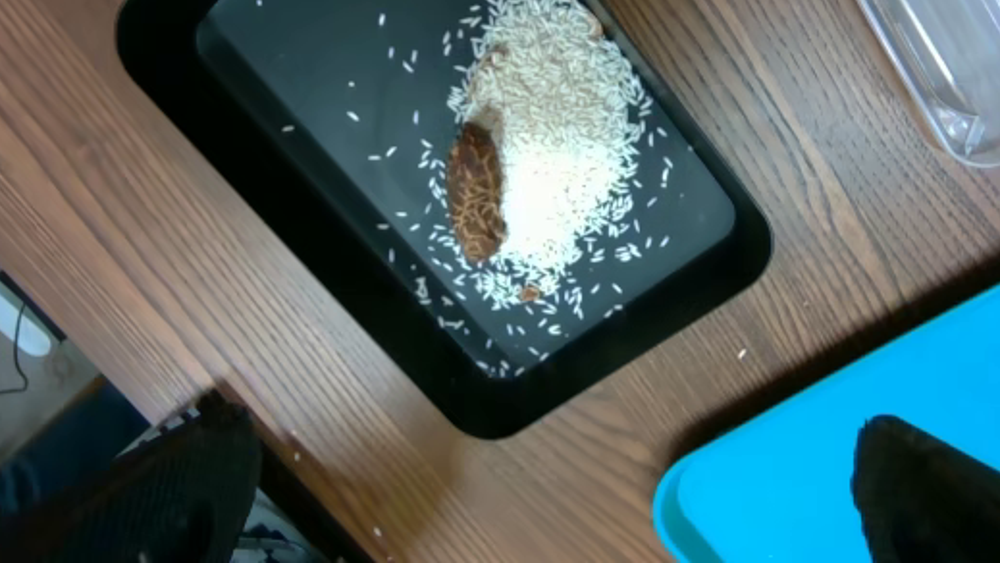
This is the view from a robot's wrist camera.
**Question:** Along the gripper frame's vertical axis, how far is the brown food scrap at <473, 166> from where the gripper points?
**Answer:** 3.4 centimeters down

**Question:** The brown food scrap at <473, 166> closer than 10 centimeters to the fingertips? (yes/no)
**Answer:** no

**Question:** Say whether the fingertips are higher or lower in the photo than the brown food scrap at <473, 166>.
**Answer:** lower

